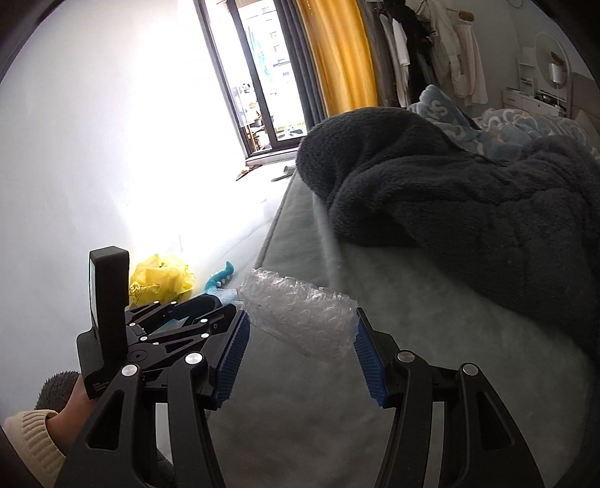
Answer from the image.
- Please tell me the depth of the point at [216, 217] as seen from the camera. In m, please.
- Approximately 1.513 m.
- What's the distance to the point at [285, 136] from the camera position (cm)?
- Roughly 217.1 cm.
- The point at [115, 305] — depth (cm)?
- It's 11.8 cm away.
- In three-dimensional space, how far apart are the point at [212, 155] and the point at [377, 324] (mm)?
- I'd say 1856 mm.
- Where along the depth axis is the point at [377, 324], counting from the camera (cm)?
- About 22.4 cm from the camera.
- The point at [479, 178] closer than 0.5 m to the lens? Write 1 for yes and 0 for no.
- 1
